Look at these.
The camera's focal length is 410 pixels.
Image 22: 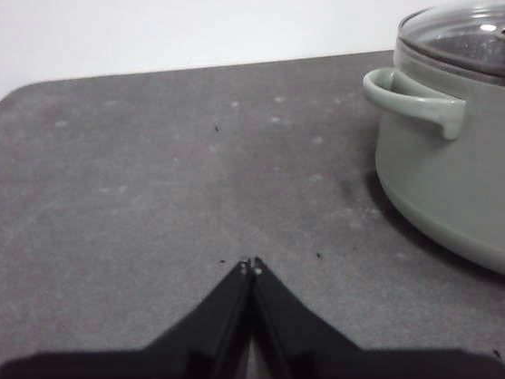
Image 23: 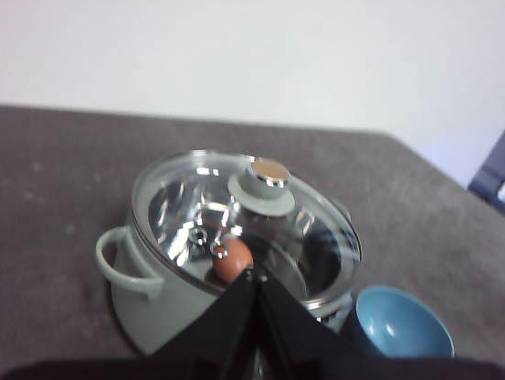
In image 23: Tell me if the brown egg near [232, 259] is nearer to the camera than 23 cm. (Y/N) N
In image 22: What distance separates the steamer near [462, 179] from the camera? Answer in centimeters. It's 24.7 cm away.
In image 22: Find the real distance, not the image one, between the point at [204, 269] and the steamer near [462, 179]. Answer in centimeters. About 18.1 cm.
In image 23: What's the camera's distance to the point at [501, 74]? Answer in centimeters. Looks like 132.2 cm.
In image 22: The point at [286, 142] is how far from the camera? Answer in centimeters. It's roughly 47.0 cm from the lens.
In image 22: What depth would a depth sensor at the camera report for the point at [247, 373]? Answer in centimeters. 23.0 cm.
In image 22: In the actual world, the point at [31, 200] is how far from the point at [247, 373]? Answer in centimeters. Just about 28.3 cm.
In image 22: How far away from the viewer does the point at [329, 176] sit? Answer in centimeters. Approximately 40.2 cm.
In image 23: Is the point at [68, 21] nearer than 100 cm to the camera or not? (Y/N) Y
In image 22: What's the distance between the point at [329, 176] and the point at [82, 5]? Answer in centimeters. 53.8 cm or so.
